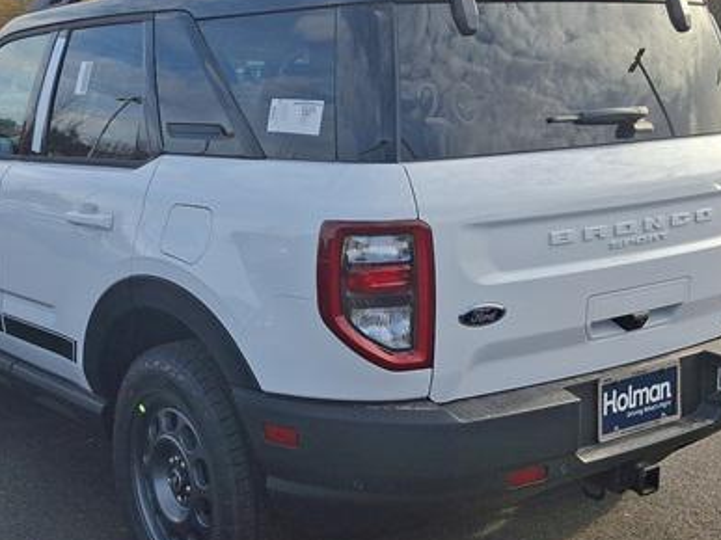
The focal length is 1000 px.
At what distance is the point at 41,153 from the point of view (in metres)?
3.82

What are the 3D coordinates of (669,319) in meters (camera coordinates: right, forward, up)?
(0.93, 3.10, -0.15)

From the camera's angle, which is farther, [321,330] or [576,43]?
[576,43]

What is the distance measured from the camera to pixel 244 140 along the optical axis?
2.89 meters

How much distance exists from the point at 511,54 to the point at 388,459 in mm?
1185

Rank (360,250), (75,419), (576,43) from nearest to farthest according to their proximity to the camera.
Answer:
1. (360,250)
2. (576,43)
3. (75,419)

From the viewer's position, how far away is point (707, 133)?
3.32m

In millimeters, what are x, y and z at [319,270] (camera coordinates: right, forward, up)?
(-104, 2539, -2)

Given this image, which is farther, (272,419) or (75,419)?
(75,419)

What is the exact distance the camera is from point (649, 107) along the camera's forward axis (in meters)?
3.17

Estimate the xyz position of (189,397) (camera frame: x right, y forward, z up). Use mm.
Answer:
(-504, 2935, -375)

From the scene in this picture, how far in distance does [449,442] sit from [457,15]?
1150 mm

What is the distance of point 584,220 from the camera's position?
9.28ft

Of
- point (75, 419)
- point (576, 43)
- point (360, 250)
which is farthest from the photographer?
point (75, 419)

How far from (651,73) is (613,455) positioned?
1.20 m

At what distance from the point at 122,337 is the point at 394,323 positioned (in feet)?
3.98

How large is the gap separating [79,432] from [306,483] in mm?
2376

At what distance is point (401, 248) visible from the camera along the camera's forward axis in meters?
2.53

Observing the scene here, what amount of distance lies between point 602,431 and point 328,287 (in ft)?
3.05

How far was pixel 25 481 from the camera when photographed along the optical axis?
13.6 ft

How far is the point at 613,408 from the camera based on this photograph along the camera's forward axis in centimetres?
291

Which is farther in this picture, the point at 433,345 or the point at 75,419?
the point at 75,419

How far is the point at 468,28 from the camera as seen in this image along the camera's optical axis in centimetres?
277
